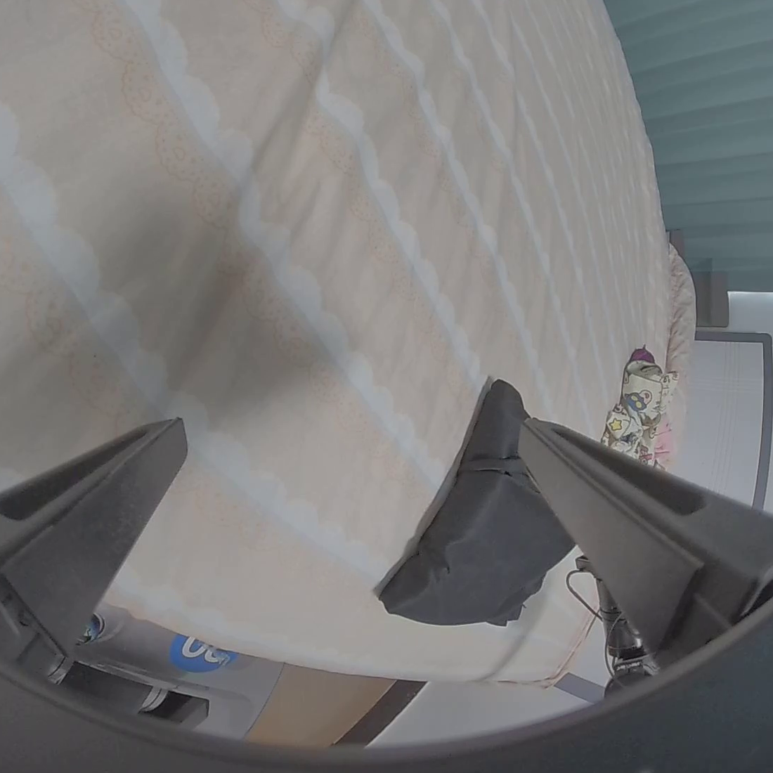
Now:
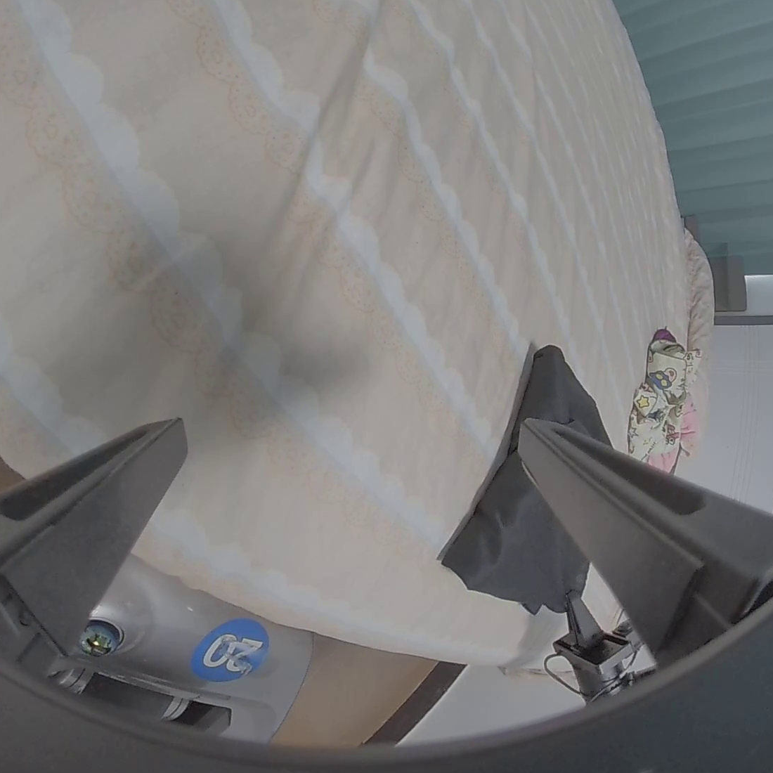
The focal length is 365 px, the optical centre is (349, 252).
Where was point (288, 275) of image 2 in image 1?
[216, 332]
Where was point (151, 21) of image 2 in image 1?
[73, 58]
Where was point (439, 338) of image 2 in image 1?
[387, 385]
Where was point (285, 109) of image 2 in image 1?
[218, 150]
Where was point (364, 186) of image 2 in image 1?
[306, 231]
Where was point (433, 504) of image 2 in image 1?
[377, 545]
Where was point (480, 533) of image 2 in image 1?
[429, 568]
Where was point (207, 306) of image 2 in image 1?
[129, 366]
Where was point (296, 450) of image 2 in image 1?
[226, 501]
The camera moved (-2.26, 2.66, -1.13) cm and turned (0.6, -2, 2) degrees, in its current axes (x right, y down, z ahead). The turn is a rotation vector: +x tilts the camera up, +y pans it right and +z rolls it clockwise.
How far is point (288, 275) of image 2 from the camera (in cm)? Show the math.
Same point in image 1: (216, 332)
Lens distortion: small
With the camera's turn undone = (216, 332) rotated by (-0.6, 2, -2) degrees = (233, 339)
Parallax in y = 339 - 275 = 64 px
Pixels from centre = 339 - 252 = 87 px
Depth = (focal length * move down - pixels from centre * move ahead) / parallax = (365 * 2.66 - 87 * (-1.13)) / 64 = (970.9 - (-98.31)) / 64 = 1069.21 / 64 = 16.7 cm
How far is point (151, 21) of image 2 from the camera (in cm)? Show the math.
Same point in image 1: (73, 58)
Lens distortion: too large to triangulate
Estimated depth ≈ 12.6 cm
